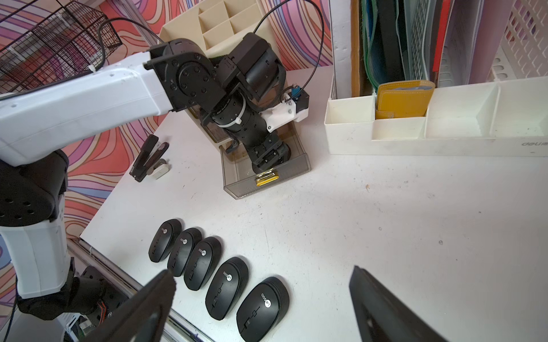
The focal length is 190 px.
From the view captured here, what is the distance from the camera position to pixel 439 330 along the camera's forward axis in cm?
24.8

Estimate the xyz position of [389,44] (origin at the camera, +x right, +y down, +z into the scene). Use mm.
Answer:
(186, -178, 288)

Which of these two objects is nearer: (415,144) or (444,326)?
(444,326)

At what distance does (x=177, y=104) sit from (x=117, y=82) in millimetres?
63

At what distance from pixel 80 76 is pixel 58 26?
0.591 metres

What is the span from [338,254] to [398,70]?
30.5 centimetres

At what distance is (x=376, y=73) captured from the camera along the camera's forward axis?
1.119 ft

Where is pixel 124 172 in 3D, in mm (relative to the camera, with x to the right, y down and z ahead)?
(-514, 6, 703)

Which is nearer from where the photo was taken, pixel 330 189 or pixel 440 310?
pixel 440 310

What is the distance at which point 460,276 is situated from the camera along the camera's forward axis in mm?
266

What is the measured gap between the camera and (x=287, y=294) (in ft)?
1.073

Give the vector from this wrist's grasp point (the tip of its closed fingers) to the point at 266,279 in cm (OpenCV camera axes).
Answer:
(0.0, 13.3, 25.3)

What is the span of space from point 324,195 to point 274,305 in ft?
0.677

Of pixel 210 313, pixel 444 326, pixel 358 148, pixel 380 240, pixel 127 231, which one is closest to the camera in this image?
pixel 444 326

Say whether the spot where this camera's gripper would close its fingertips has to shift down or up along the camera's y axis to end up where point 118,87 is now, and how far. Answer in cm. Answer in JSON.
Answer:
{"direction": "up", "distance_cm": 13.7}

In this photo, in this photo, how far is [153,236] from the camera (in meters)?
0.499

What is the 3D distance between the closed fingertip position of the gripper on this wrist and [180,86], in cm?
22.7

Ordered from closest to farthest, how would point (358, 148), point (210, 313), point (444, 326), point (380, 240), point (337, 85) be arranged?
point (444, 326) → point (380, 240) → point (210, 313) → point (358, 148) → point (337, 85)

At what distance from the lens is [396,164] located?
0.376 meters

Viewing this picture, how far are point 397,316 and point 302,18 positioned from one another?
67.9cm

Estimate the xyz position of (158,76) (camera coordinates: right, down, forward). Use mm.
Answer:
(-124, -102, 222)

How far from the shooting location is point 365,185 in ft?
1.233

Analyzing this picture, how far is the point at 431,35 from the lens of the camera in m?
0.275

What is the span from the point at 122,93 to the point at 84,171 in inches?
24.71

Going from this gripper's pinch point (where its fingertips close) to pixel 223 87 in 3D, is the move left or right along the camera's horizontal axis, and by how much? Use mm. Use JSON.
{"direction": "left", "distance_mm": 58}

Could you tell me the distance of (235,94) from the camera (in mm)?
289
